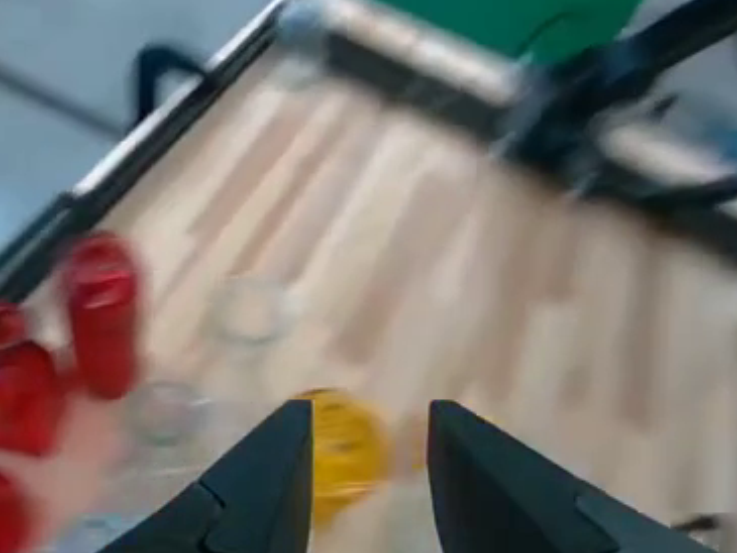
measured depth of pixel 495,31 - 1527 millimeters
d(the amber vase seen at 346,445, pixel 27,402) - 194 millimeters
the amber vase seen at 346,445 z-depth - 368 millimeters
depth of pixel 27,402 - 375 millimeters
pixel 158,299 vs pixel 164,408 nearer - Pixel 164,408
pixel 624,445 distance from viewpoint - 599 millimeters
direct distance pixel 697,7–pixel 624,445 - 402 millimeters
